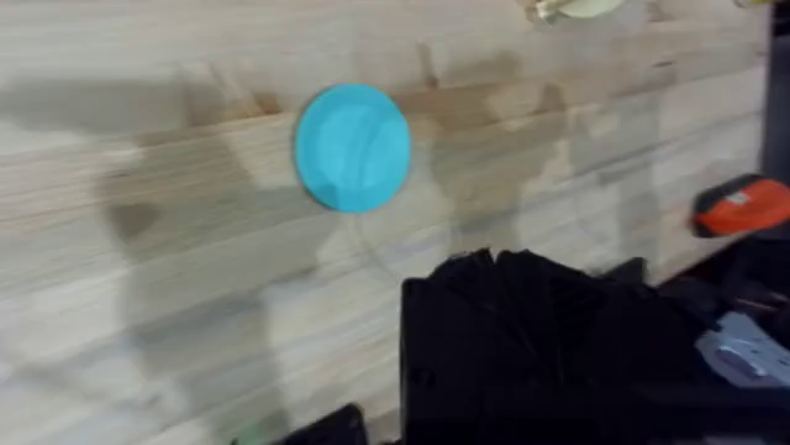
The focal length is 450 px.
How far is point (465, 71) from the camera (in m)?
0.470
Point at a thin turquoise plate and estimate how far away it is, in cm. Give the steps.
Pixel: (352, 134)
Edges: (353, 84), (353, 211)
Apparent size = 211 - 84 = 127 px
True size ≈ 11.4 cm
Depth = focal length * true size / apparent size = 450 * 11.4 / 127 = 40.4 cm
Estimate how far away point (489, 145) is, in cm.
50.1
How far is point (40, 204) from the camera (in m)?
0.302
